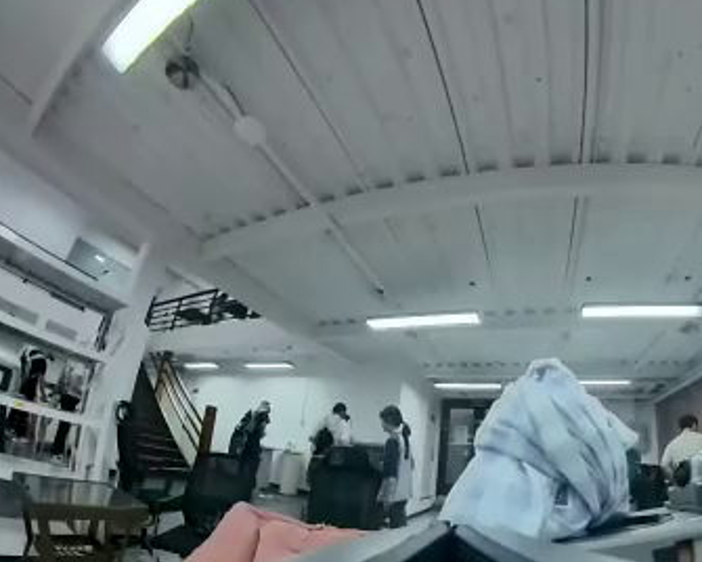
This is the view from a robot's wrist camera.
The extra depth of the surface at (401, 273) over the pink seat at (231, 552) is 2.60 metres.
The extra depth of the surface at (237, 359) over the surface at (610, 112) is 4.70 metres.
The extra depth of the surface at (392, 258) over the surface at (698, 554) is 3.16 metres.
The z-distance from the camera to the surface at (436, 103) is 1.81 metres.
